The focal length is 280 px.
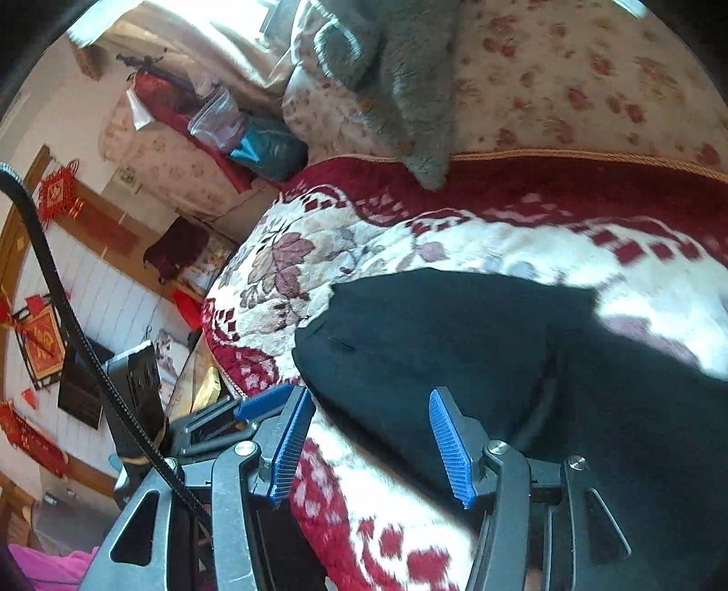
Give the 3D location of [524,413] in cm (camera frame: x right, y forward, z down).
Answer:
(8.6, 12.9, 5.0)

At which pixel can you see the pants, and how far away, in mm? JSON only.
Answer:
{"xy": [455, 346], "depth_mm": 188}

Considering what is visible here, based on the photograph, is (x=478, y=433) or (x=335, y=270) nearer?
(x=478, y=433)

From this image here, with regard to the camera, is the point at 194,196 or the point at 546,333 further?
the point at 194,196

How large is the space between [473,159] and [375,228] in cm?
20.5

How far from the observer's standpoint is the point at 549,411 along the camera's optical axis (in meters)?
0.119

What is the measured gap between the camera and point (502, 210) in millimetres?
279

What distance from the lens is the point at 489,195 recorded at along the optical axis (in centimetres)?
30.8

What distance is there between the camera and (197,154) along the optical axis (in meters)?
1.007

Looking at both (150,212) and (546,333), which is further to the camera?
(150,212)

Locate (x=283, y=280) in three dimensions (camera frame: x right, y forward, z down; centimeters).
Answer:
(-14.8, 48.1, -7.4)

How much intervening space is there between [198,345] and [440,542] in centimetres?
158.0

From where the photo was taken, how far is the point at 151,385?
0.165m

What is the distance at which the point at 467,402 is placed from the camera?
0.158 metres

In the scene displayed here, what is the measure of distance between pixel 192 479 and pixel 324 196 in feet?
1.753

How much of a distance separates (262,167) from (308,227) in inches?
22.18

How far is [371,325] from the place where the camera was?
256mm

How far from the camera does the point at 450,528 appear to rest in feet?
0.440
